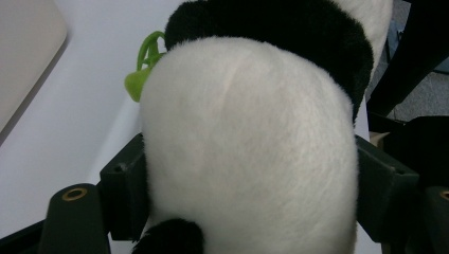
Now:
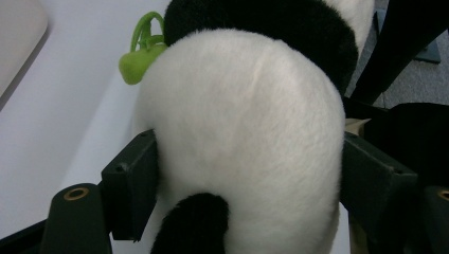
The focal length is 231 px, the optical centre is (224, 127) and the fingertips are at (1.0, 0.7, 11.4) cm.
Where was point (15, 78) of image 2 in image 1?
[33, 89]
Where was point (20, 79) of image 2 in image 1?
[38, 89]
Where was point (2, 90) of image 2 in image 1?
[20, 100]
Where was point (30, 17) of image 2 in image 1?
[50, 27]
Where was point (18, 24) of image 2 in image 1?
[39, 35]
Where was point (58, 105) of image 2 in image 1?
[75, 115]
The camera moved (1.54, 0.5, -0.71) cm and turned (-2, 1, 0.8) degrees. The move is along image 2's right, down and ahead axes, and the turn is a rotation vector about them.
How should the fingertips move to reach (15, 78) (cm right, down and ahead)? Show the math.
In image 1: (33, 89)
Lens distortion: small
Without the rotation = (33, 89) rotated by (2, -1, -0.8) degrees = (24, 83)
Shift in x = 24 - 15 = 9 px, too small to triangulate
Depth by eye ~ 22.6 cm
Right of the camera ~ -20.7 cm
Down from the camera ~ -4.8 cm
Offset = (right, down, depth) - fingertips = (-20.7, -4.8, 22.6) - (1.0, 0.7, 11.4) = (-21.7, -5.5, 11.2) cm
Would closing now pinch that exact spot? no
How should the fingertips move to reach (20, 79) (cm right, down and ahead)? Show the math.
In image 1: (38, 89)
Lens distortion: small
Without the rotation = (38, 89) rotated by (2, -1, -0.8) degrees = (29, 83)
Shift in x = 29 - 20 = 9 px, too small to triangulate
Depth by eye ~ 22.6 cm
Right of the camera ~ -20.2 cm
Down from the camera ~ -4.7 cm
Offset = (right, down, depth) - fingertips = (-20.2, -4.7, 22.6) - (1.0, 0.7, 11.4) = (-21.2, -5.4, 11.2) cm
Would closing now pinch that exact spot? no
